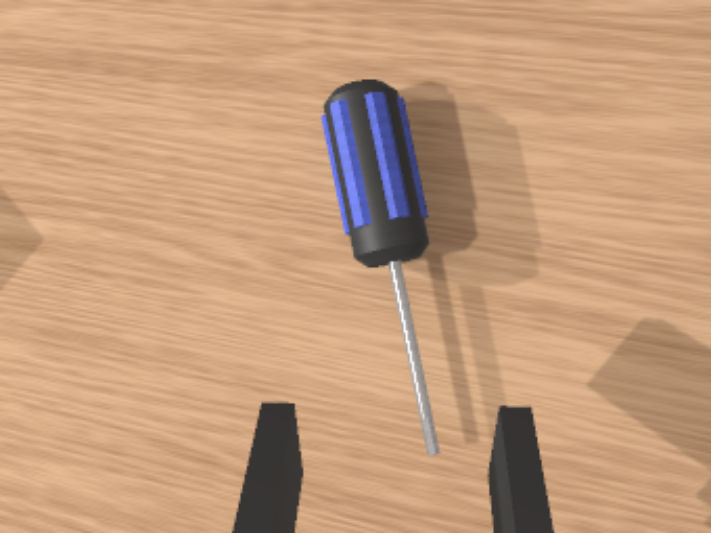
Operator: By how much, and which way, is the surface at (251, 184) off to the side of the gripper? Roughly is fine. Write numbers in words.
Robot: Five centimetres left
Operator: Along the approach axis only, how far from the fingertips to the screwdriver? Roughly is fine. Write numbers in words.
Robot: Seven centimetres
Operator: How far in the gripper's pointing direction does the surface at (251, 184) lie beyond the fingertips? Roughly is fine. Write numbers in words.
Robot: Ten centimetres
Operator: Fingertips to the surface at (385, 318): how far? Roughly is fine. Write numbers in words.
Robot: Seven centimetres
